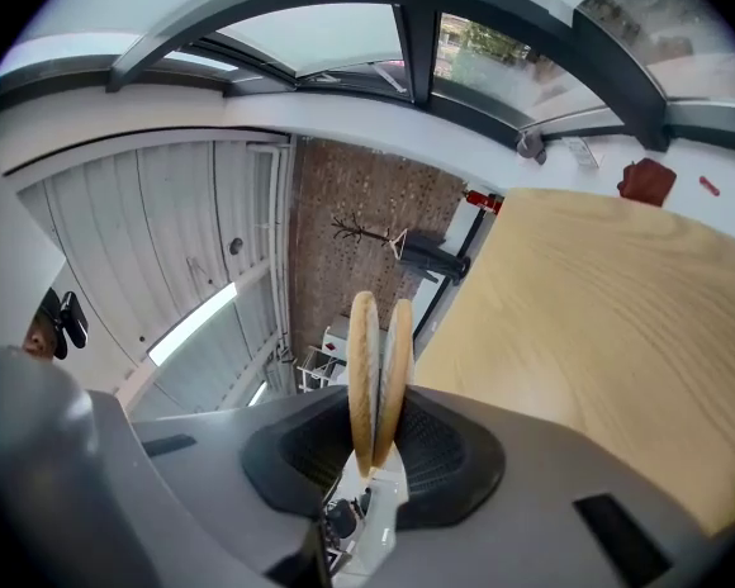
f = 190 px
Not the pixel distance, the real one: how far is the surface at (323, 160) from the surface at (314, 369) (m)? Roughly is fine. 3.93 m
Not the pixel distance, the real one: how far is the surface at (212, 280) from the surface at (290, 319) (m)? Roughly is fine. 2.12 m
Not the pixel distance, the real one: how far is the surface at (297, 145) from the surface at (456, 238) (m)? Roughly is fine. 2.43 m
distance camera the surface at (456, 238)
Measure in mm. 2231 mm
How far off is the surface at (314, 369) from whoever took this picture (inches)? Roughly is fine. 159 in
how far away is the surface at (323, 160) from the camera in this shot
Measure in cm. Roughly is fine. 213 cm
